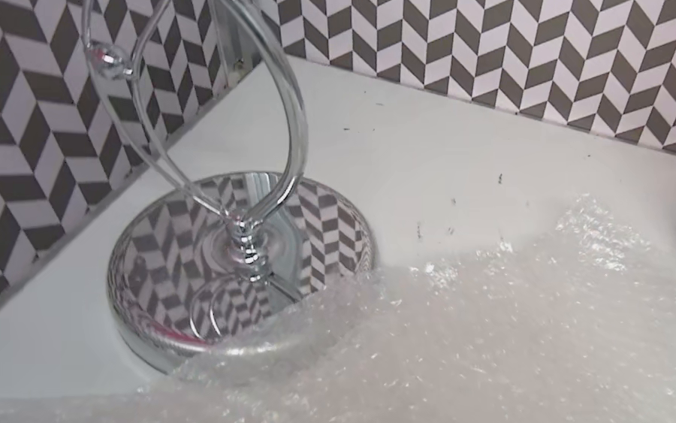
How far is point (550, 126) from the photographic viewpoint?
452 mm

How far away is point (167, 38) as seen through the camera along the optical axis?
0.456 metres

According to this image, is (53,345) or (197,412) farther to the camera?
(53,345)

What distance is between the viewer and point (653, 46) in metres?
0.435

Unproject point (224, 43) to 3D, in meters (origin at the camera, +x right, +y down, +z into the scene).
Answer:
(-0.097, -0.144, 0.509)

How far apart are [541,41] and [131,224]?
0.381 metres

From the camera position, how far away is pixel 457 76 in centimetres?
51.7

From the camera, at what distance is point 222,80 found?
20.51 inches

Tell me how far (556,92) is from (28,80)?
0.432 metres

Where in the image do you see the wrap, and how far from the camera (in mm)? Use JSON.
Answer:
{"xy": [480, 397], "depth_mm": 257}

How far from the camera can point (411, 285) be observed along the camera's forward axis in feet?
1.026

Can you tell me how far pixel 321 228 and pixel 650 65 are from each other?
1.171 ft

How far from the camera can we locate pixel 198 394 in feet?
0.868

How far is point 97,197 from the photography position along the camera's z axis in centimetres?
43.4

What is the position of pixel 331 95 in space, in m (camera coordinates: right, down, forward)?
(0.000, -0.099, 0.489)

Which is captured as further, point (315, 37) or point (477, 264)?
point (315, 37)

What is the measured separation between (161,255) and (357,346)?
13.2 cm

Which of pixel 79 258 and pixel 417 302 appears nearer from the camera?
pixel 417 302
